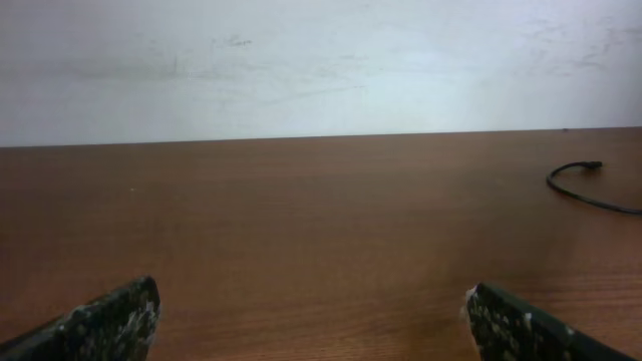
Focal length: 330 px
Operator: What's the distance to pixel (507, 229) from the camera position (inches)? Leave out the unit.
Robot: 15.5
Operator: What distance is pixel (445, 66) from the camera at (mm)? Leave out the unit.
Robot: 591
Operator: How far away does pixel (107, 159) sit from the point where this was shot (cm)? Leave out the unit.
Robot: 53.6
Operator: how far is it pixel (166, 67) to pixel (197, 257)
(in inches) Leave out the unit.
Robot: 13.9
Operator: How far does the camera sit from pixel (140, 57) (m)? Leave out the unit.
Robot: 0.524
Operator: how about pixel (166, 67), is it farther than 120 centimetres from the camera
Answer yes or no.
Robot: no
